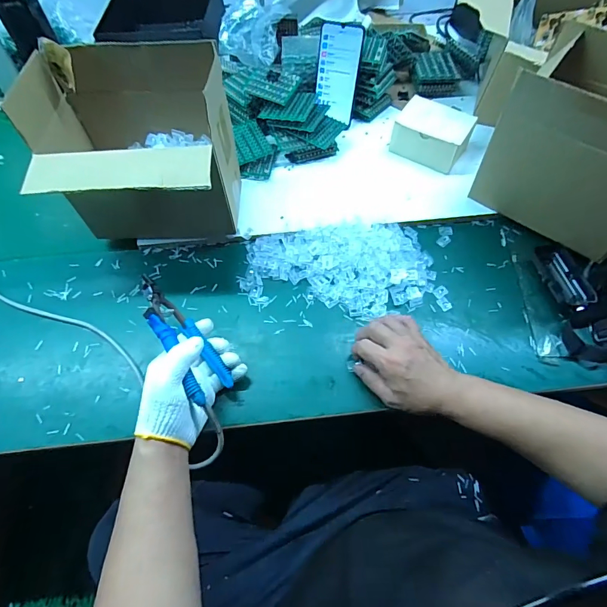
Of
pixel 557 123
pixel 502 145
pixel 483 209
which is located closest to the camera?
pixel 557 123

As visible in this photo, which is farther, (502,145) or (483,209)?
(483,209)

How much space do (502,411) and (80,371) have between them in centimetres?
54.1

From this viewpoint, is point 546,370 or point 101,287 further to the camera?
point 101,287

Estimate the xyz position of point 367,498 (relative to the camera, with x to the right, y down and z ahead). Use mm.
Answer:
(93, 284, 570)

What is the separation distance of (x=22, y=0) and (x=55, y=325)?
2.031 feet

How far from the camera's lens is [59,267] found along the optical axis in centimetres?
62.9

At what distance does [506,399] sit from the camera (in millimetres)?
436

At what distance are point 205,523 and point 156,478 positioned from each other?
205mm

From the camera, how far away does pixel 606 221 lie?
1.777ft

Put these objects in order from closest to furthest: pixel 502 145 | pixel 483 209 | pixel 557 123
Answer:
pixel 557 123 → pixel 502 145 → pixel 483 209

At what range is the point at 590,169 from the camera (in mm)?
520

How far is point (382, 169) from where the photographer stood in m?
0.714

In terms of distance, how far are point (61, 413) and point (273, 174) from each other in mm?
499

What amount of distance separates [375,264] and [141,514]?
435mm

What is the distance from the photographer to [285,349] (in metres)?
0.563

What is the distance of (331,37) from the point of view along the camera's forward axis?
67.9 cm

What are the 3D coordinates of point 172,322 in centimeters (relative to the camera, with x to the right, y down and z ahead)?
(-16.9, 2.5, 50.5)

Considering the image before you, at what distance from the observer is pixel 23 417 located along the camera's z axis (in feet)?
1.673

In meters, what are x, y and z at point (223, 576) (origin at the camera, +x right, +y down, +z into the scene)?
(-0.106, 0.359, 0.514)

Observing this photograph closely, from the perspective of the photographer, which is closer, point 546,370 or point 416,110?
point 546,370

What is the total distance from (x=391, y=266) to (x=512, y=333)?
0.199m

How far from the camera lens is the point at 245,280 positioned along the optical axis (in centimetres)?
60.8
